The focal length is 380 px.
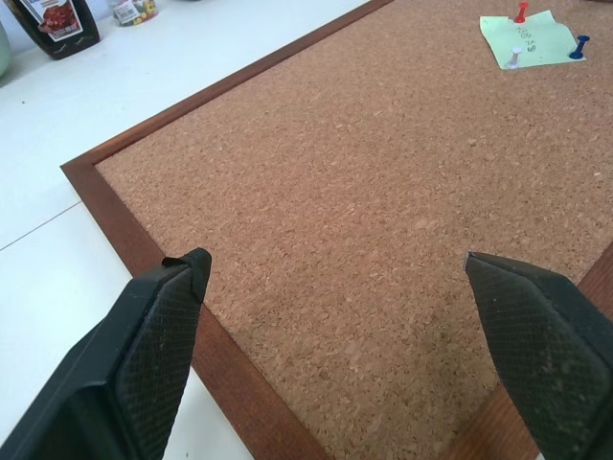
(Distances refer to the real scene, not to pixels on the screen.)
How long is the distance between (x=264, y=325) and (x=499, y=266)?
0.092m

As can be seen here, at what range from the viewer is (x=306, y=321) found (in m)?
0.146

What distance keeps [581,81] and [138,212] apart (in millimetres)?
269

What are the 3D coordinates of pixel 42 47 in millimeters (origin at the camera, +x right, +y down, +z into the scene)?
(-313, -219, 438)

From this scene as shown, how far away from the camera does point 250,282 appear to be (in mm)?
164

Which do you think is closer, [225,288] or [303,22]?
[225,288]

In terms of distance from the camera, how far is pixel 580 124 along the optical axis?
194 millimetres

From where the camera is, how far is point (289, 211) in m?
0.189

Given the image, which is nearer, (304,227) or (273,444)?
(273,444)

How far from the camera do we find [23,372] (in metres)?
0.162

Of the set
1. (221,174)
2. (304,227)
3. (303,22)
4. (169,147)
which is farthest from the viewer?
(303,22)

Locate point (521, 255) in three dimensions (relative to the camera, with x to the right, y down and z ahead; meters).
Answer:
(0.085, 0.009, 0.148)

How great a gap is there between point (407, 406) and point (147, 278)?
0.292 ft

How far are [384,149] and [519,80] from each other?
0.103 meters

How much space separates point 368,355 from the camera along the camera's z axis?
0.433 feet

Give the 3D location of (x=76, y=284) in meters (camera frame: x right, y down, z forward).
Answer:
(-0.118, 0.027, 0.190)

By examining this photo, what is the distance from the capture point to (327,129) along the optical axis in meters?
0.231

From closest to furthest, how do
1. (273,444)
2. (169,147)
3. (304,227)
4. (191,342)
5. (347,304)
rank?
(191,342) → (273,444) → (347,304) → (304,227) → (169,147)

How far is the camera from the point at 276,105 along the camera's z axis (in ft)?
0.862

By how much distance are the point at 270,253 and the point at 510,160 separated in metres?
0.127

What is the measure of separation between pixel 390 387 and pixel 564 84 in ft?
0.687

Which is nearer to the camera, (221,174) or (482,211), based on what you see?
(482,211)

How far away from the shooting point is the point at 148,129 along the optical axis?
0.899 ft
